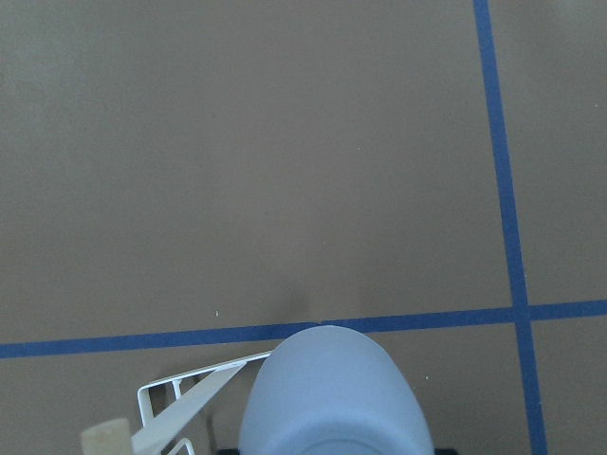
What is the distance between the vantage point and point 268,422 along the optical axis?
0.148 m

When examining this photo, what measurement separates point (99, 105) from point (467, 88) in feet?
0.877

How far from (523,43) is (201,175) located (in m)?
0.244

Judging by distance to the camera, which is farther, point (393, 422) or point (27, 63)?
point (27, 63)

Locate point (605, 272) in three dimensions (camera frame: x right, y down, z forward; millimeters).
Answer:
(197, 28, 286)

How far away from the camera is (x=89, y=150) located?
32.5 centimetres

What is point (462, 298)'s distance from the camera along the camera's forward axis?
292 millimetres

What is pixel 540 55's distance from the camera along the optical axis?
0.996ft

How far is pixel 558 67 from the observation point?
0.302 m

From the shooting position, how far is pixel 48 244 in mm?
321

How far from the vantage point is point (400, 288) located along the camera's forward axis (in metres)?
0.296

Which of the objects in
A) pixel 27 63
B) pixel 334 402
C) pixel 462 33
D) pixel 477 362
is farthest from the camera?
pixel 27 63

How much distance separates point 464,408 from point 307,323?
0.115 meters

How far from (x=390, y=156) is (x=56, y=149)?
0.806 feet

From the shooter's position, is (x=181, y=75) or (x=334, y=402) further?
(x=181, y=75)

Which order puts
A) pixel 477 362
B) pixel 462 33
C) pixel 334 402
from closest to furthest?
1. pixel 334 402
2. pixel 477 362
3. pixel 462 33

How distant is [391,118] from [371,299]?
0.413 feet

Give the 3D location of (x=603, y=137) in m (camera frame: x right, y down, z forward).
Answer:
(0.202, -0.062, 0.294)

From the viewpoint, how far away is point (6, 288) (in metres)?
0.321

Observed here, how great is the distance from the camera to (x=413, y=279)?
0.972 ft

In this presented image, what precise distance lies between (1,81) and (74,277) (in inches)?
6.47

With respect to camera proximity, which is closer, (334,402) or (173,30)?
(334,402)

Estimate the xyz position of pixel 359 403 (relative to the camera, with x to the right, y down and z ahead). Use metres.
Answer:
(0.019, 0.059, 0.148)
